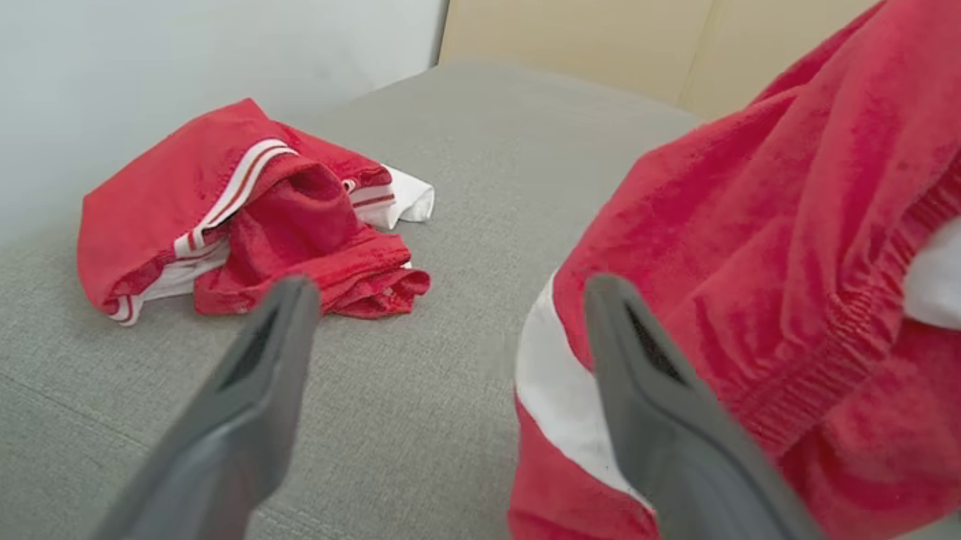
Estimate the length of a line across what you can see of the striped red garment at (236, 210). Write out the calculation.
True size: about 19.5 cm
Endpoints: (82, 214), (387, 208)
Size in the image = sqrt((387 - 82)^2 + (214 - 208)^2) = 305 px
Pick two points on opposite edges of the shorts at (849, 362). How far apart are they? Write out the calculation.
True size: about 13.5 cm
Endpoints: (696, 128), (948, 514)
Size in the image = sqrt((948 - 696)^2 + (514 - 128)^2) = 461 px
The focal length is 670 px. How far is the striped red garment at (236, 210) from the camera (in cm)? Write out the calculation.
Depth = focal length * true size / size in the image = 670 * 19.5 / 305 = 42.8 cm
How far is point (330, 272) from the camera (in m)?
0.403
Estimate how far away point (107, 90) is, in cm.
76.3
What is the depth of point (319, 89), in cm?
119.8
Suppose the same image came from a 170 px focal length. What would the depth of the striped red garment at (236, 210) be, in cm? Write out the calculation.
Depth = focal length * true size / size in the image = 170 * 19.5 / 305 = 10.9 cm
